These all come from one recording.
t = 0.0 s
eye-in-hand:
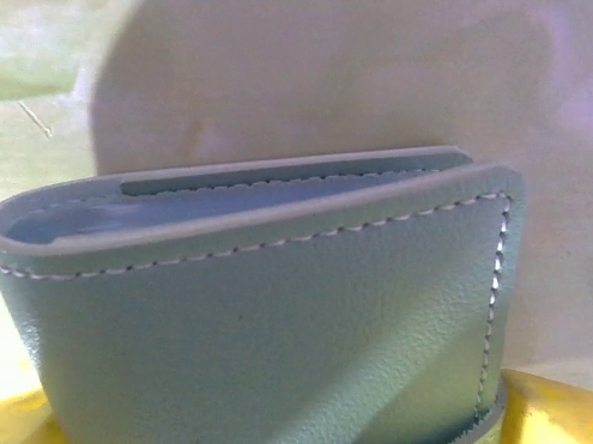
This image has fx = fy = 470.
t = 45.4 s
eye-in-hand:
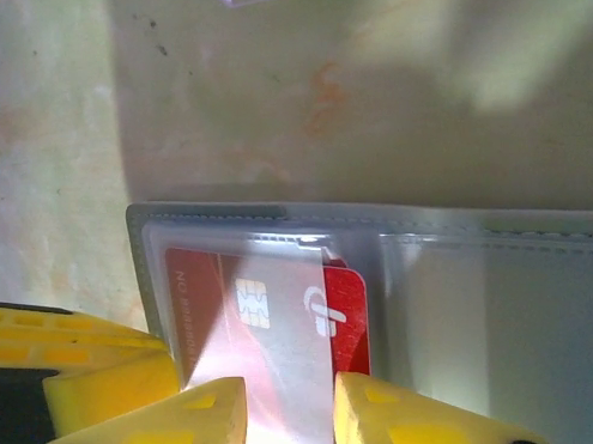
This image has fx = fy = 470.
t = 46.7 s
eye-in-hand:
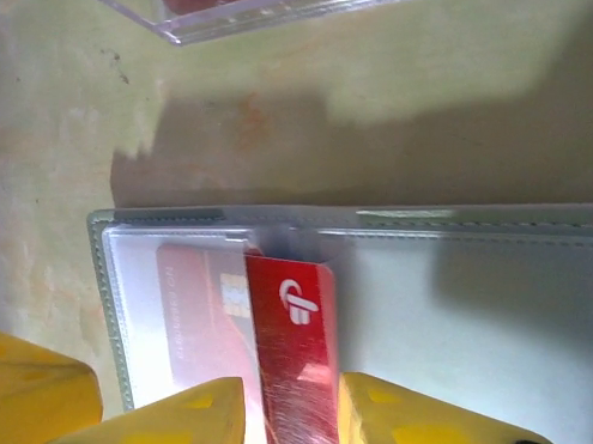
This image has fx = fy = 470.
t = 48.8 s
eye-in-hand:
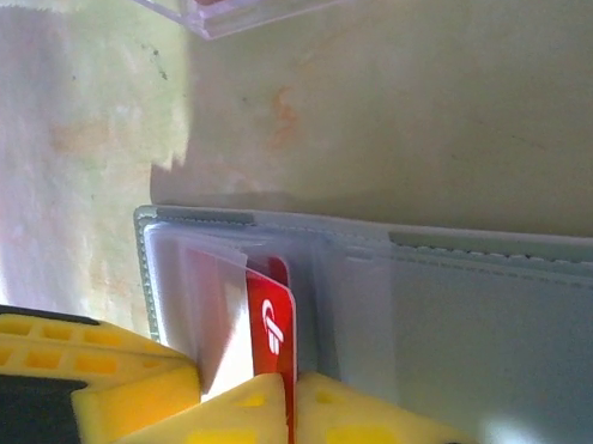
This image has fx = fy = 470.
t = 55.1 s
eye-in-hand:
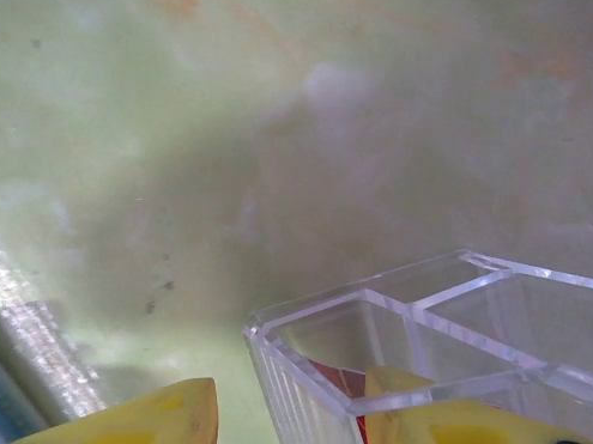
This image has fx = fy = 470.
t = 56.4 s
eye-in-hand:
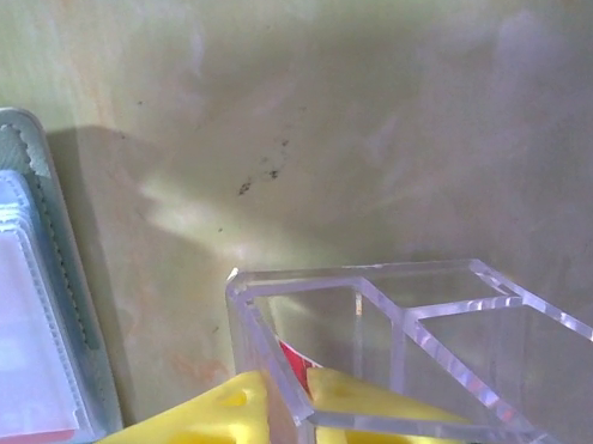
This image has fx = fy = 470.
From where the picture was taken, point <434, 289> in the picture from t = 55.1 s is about 12 cm away.
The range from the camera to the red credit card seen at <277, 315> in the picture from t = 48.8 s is 10 cm.
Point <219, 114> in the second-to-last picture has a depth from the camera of 11 cm.
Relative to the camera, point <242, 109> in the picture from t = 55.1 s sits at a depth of 11 cm.
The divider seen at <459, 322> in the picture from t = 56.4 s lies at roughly 12 cm from the camera.
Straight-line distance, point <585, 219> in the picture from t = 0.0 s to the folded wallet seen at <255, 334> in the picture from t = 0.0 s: 7 cm.
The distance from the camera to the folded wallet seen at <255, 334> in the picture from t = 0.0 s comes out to 6 cm.
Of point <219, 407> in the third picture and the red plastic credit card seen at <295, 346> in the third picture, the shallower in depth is point <219, 407> in the third picture.
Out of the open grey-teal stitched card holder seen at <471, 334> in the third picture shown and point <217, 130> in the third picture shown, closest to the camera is the open grey-teal stitched card holder seen at <471, 334> in the third picture shown.
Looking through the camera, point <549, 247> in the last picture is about 12 cm away.
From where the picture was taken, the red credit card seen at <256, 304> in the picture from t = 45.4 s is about 10 cm away.
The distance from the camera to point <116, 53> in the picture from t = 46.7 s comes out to 14 cm.
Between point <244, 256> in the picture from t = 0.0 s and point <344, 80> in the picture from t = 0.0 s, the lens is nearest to point <244, 256> in the picture from t = 0.0 s.
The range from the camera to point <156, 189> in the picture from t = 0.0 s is 7 cm.
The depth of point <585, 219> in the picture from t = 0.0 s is 9 cm.
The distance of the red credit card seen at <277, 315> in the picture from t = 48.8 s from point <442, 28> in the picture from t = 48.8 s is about 6 cm.
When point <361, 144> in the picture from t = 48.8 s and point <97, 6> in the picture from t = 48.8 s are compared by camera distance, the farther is point <97, 6> in the picture from t = 48.8 s.
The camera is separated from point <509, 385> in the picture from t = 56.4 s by 13 cm.
